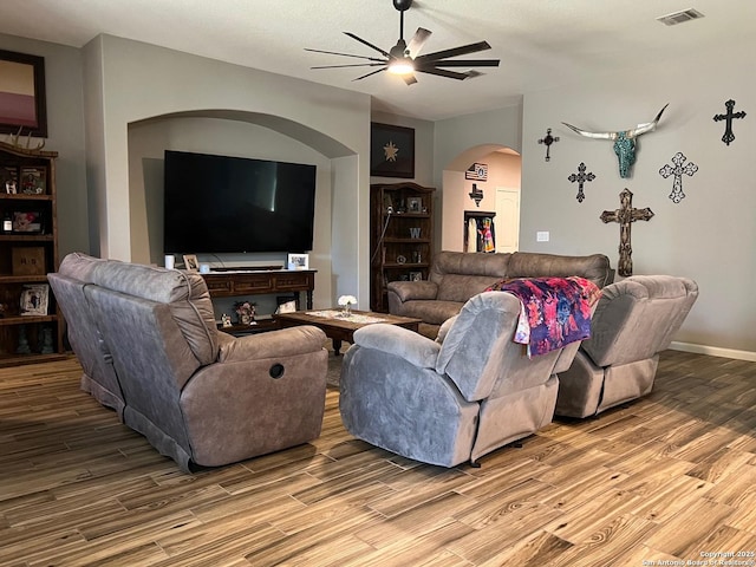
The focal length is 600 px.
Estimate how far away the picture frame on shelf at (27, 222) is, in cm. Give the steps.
Opposite edges: (12, 222), (43, 222)
Actual size ≈ 27.4 cm
Size in the image = 43 - 12 = 31 px
Depth = focal length · actual size / size in the image = 600 · 27.4 / 31 = 530.3 cm
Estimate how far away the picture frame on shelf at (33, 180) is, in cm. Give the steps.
Opposite edges: (33, 166), (33, 194)
Actual size ≈ 24.3 cm
Size in the image = 194 - 166 = 28 px
Depth = focal length · actual size / size in the image = 600 · 24.3 / 28 = 520.7 cm
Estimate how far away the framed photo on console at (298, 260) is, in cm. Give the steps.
Opposite edges: (287, 261), (309, 261)
Actual size ≈ 26.2 cm
Size in the image = 309 - 287 = 22 px
Depth = focal length · actual size / size in the image = 600 · 26.2 / 22 = 714.5 cm
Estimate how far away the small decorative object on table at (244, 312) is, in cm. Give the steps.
Opposite edges: (246, 300), (246, 324)
Actual size ≈ 26.6 cm
Size in the image = 324 - 300 = 24 px
Depth = focal length · actual size / size in the image = 600 · 26.6 / 24 = 665.0 cm
